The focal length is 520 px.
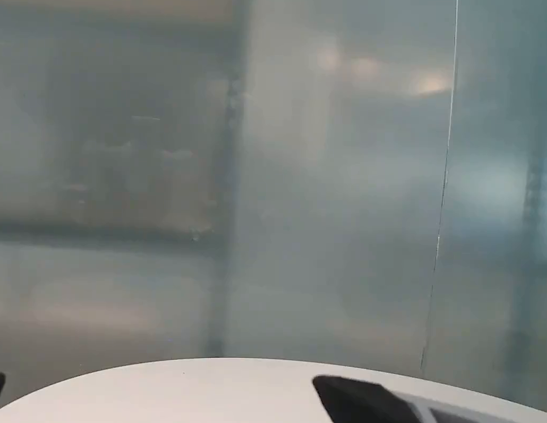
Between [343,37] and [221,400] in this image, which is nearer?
[221,400]

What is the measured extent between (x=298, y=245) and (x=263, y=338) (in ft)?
0.68

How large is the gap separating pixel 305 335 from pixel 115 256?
43.0 cm

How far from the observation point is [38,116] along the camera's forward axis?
2.974 feet

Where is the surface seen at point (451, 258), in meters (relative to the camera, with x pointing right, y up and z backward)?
(0.395, -0.102, -1.191)

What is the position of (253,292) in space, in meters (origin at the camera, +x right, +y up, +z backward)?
(-0.031, -0.162, -1.056)

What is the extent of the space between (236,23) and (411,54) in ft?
1.24

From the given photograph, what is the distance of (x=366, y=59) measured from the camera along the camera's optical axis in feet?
3.63

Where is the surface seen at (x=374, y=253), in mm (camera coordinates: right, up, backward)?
(218, -87, -1133)

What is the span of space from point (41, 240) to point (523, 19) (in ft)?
3.81

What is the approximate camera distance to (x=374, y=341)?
1.15 metres

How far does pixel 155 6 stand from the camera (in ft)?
3.17

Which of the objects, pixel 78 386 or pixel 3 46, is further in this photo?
pixel 3 46

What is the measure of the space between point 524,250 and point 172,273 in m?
0.81

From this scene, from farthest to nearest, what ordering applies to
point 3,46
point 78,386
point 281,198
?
point 281,198
point 3,46
point 78,386

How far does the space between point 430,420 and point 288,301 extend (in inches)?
39.44

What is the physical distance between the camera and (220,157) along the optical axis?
40.19 inches

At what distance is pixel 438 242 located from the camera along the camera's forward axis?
3.867 ft

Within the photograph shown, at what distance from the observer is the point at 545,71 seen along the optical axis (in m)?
1.25

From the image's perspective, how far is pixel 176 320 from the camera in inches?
39.79

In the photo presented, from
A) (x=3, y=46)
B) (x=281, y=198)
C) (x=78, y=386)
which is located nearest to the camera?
(x=78, y=386)

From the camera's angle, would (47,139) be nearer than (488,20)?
Yes

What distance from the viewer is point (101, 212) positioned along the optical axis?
953 millimetres
